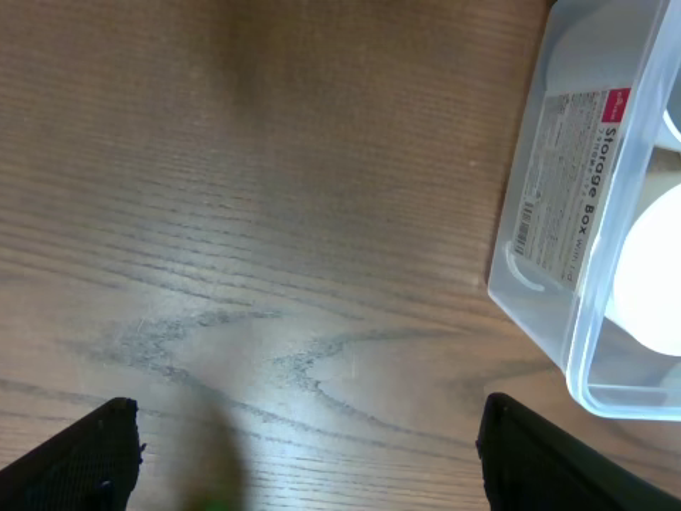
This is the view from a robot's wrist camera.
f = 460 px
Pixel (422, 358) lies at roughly 28.8 cm from the camera.
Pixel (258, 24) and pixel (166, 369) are 19.2 cm apart.
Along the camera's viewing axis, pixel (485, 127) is 25.4 cm out.
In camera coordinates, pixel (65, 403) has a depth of 25.4 cm.
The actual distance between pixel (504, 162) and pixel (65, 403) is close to 28.5 cm.
